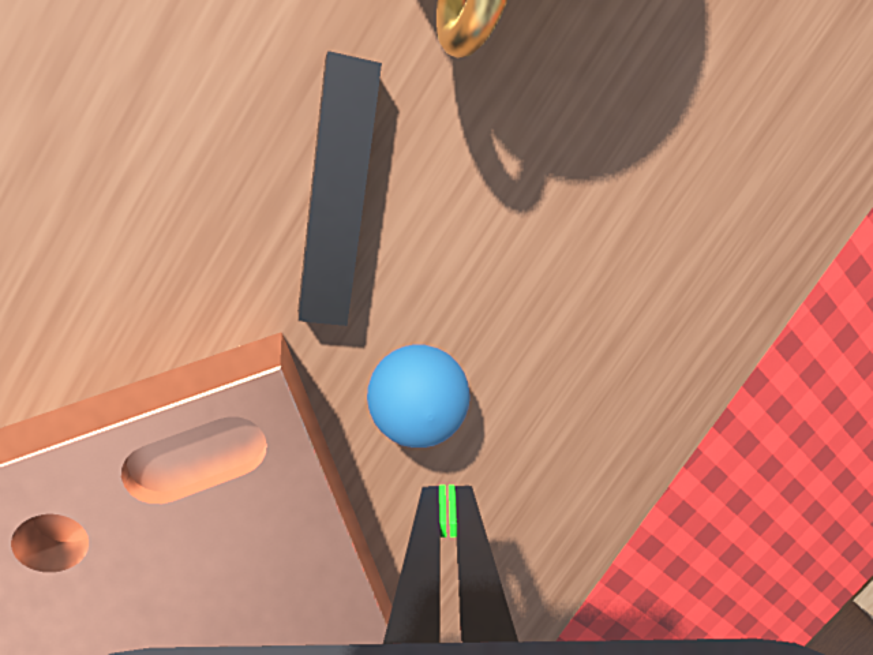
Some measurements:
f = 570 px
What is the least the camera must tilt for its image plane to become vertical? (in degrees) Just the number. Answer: 68
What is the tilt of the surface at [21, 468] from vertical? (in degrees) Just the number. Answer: 89
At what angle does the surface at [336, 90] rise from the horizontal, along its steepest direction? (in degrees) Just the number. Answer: 0
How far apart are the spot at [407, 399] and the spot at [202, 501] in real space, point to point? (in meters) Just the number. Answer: 0.077
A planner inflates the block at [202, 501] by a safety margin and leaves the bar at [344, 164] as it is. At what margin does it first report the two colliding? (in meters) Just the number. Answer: 0.011
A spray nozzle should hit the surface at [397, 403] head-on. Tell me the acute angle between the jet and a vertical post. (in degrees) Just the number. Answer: 38
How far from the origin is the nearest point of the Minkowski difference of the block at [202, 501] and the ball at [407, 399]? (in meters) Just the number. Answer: 0.022
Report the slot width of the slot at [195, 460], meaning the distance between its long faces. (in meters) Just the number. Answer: 0.022
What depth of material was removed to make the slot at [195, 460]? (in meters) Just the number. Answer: 0.007
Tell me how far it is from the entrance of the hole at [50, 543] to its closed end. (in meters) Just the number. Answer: 0.016
